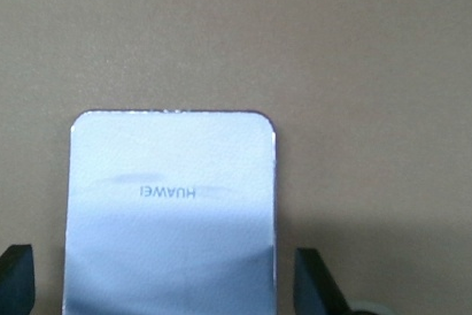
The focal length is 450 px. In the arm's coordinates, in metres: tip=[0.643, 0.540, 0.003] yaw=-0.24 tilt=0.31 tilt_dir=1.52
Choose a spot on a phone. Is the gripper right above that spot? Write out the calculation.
Phone: pixel (169, 235)
Going straight down, the gripper lands at: (168, 259)
Offset right in the image ≈ 0.001 m
Offset up in the image ≈ 0.009 m
Image right, in the arm's axes = (cos(yaw), sin(yaw)) = (cos(-0.24), sin(-0.24)) = (0.971, -0.238)
Image up, in the arm's axes = (-sin(yaw), cos(yaw)) = (0.238, 0.971)
Move = offset right · image right + offset up · image up = 0.001 · (0.971, -0.238) + 0.009 · (0.238, 0.971) = (0.003, 0.009) m
Target = tip + move = (0.643, 0.540) + (0.003, 0.009) = (0.646, 0.549) m
Distance to move = √(0.003² + 0.009²) = 0.009 m
Lined up (within 0.02 m)? 0.009 < 0.02, so yes
